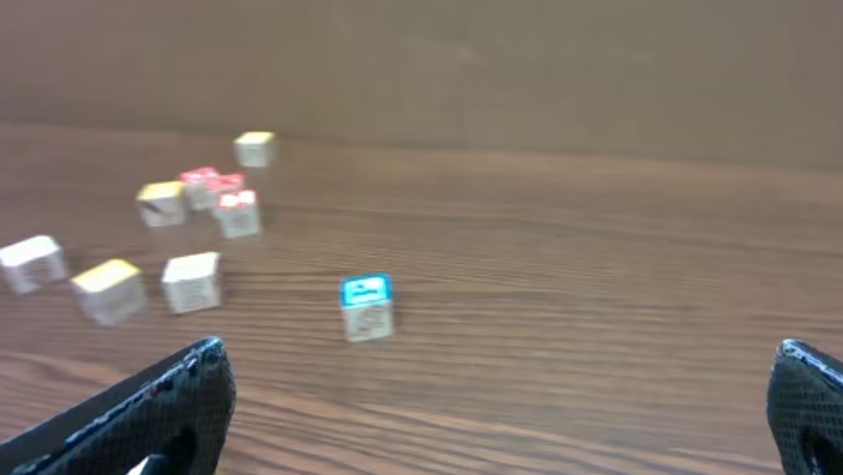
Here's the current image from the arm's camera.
gripper pushed 200 millimeters where it points... still short of the yellow block at column 115, row 270?
[a] Yes [b] No
a
How far is the blue-lettered cream block at column 367, row 288 laterally from where the fingertips are?
[a] 88 millimeters left [b] 88 millimeters right
a
Sideways, where's the pale cream wooden cube at column 191, row 282 compared to the fingertips?
[a] 217 millimeters left [b] 217 millimeters right
a
What lateral offset separates the yellow block at column 115, row 270 from the gripper's fingertips?
[a] 276 millimeters right [b] 276 millimeters left
b
